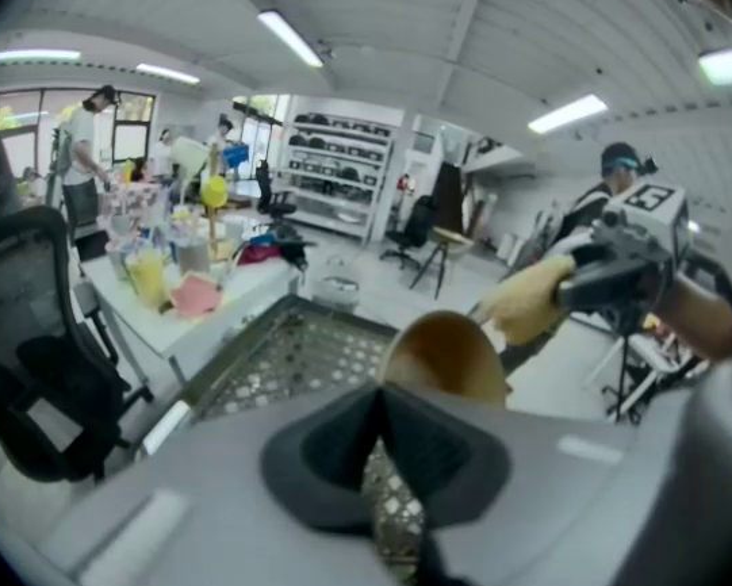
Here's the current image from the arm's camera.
### How much further from the lens than pixel <357, 408> is pixel <271, 401>? No need to be exact. Write numbers in words.
twenty-eight centimetres

### Checking: how far is pixel <466, 339> from pixel <551, 287>? No need to be exact. Write numbers in words.
eight centimetres

### Give me the range from the camera to pixel <539, 363>. No need to be exact. Write numbers in words.
one hundred sixty-two centimetres

### For this photo, is pixel <299, 108> or pixel <551, 287> closer to the camera?
pixel <551, 287>

### How far does pixel <279, 348> lie from the point of view of this shot? No need to be exact. Write numbers in words.
fifty centimetres

### Please tell me the depth of pixel <466, 339> as seen from the camera. No need to be exact. Write numbers in words.
sixteen centimetres

